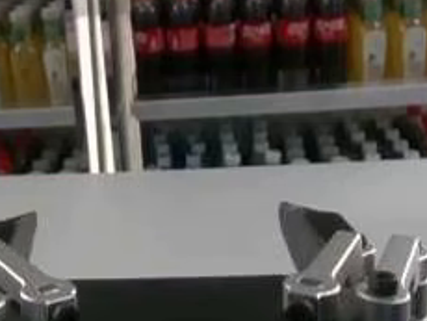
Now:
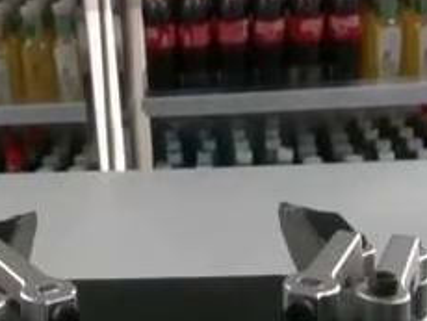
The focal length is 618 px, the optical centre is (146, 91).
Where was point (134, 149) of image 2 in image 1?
[124, 152]
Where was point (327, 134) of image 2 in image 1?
[314, 136]
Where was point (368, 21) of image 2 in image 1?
[353, 24]
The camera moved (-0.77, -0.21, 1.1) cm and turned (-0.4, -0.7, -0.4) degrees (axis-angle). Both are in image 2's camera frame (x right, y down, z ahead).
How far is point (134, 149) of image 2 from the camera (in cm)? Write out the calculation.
Match in image 1: (124, 152)
Lens distortion: small
Without the rotation = (124, 152) rotated by (0.4, 0.7, 0.4) degrees = (131, 147)
Shift in x = 131 - 134 = -3 px, too small to triangulate
Estimated depth ≈ 124.1 cm
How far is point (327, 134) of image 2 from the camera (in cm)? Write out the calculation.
Match in image 1: (314, 136)
Lens distortion: small
Without the rotation = (314, 136) rotated by (0.4, 0.7, 0.4) degrees = (322, 133)
Shift in x = 322 - 327 = -5 px, too small to triangulate
Estimated depth ≈ 135.6 cm
